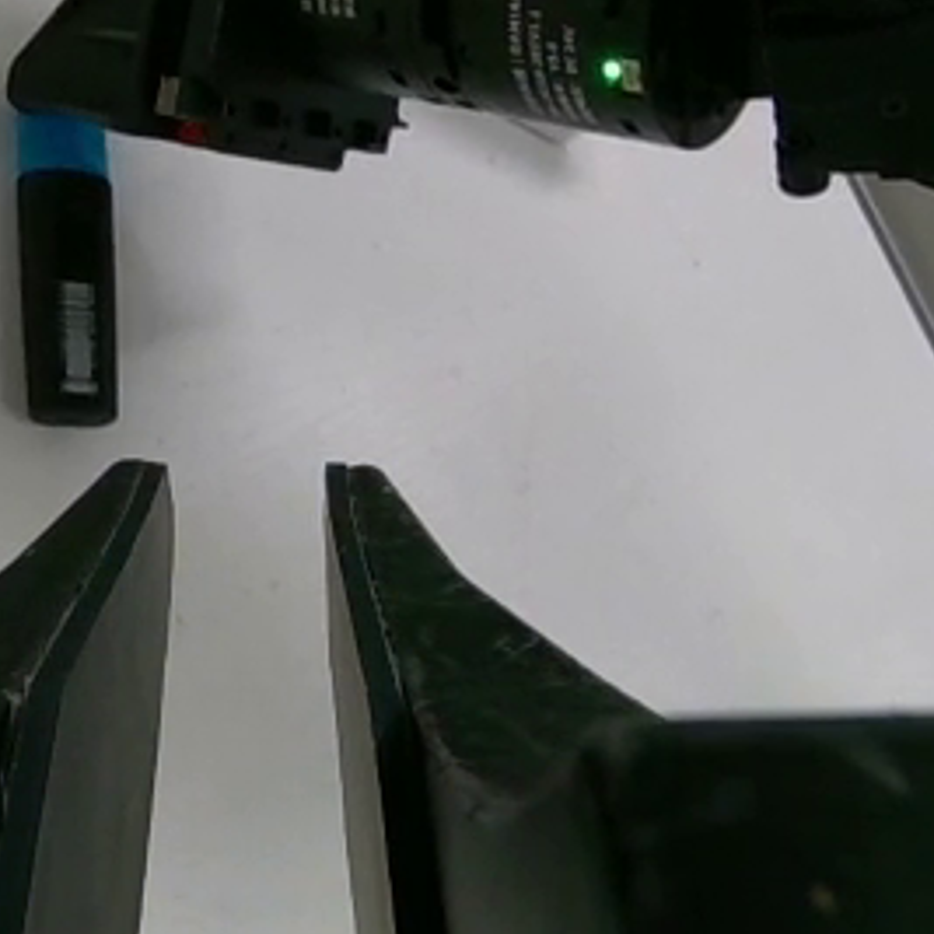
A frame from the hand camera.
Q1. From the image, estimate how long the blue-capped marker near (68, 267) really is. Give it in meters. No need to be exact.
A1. 0.09 meters, roughly.

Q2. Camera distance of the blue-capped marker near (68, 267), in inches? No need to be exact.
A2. Maybe 14 inches.

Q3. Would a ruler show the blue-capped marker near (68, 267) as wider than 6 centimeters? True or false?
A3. False

